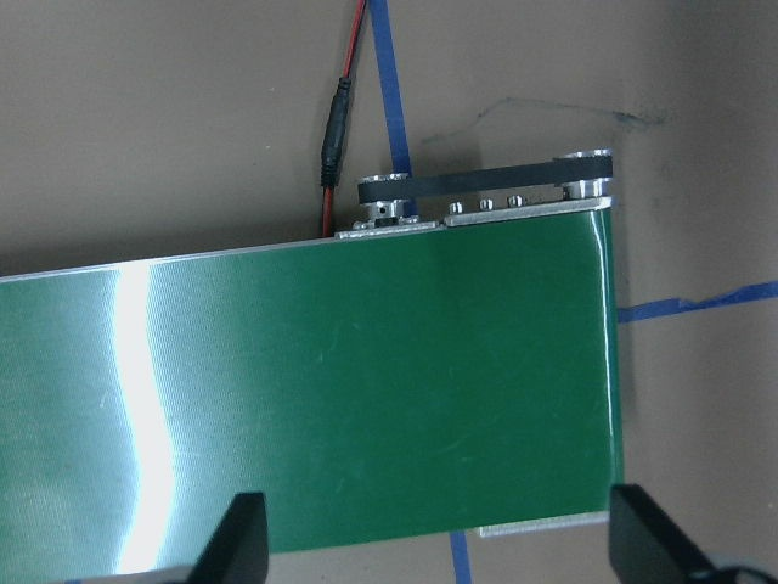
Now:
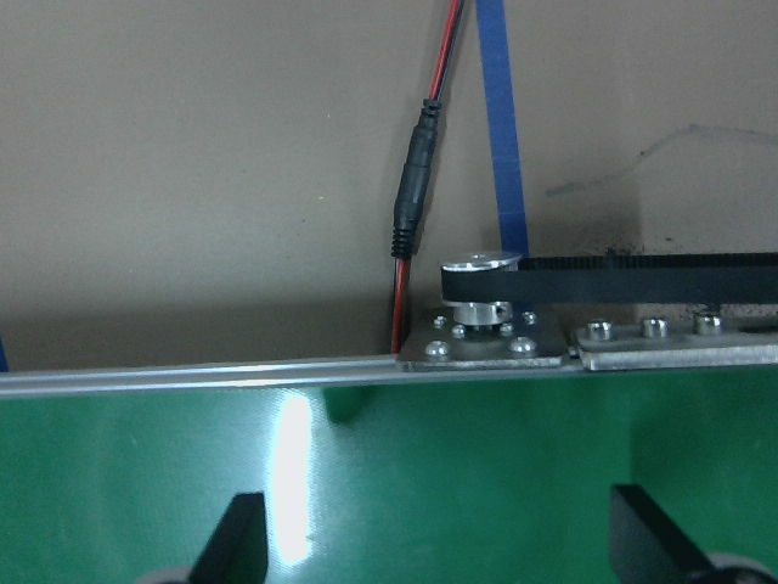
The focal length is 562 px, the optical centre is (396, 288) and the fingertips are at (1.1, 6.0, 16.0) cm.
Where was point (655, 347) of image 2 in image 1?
[486, 211]
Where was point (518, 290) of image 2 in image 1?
[408, 190]
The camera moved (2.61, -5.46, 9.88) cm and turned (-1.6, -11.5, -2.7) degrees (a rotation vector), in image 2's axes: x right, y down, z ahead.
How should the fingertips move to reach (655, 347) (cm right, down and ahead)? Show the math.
Match in image 1: (486, 211)
Lens distortion: small
Corrected for the turn = (486, 211) rotated by (1.6, 11.5, 2.7) degrees = (612, 198)
Shift in y = 198 − 347 = -149 px
Pixels from centre = 198 − 288 = -90 px
Depth = (focal length × move down − pixels from centre × move ahead) ÷ shift = (562 × (-5.46) − (-90) × 9.88) ÷ (-149) = (-3068.52 − (-889.2)) ÷ (-149) = -2179.32 ÷ (-149) = 14.6 cm
Right of the camera = (x − centre x) × depth ÷ focal length = (655 − 396) × 14.6 ÷ 562 = 6.7 cm
Down from the camera = (y − centre y) × depth ÷ focal length = (347 − 288) × 14.6 ÷ 562 = 1.5 cm
Offset = (right, down, depth) − fingertips = (6.7, 1.5, 14.6) − (1.1, 6.0, 16.0) = (5.6, -4.5, -1.4) cm
Between the fingers? no
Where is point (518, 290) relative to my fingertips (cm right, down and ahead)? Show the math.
Match in image 1: (408, 190)
Lens distortion: small
Corrected for the turn = (408, 190) rotated by (1.6, 11.5, 2.7) degrees = (528, 174)
Shift in y = 174 − 290 = -116 px
Pixels from centre = 174 − 288 = -114 px
Depth = (focal length × move down − pixels from centre × move ahead) ÷ shift = (562 × (-5.46) − (-114) × 9.88) ÷ (-116) = (-3068.52 − (-1126.32)) ÷ (-116) = -1942.2 ÷ (-116) = 16.7 cm
Right of the camera = (x − centre x) × depth ÷ focal length = (518 − 396) × 16.7 ÷ 562 = 3.6 cm
Down from the camera = (y − centre y) × depth ÷ focal length = (290 − 288) × 16.7 ÷ 562 = 0.1 cm
Offset = (right, down, depth) − fingertips = (3.6, 0.1, 16.7) − (1.1, 6.0, 16.0) = (2.5, -5.9, 0.7) cm
Between the fingers? no
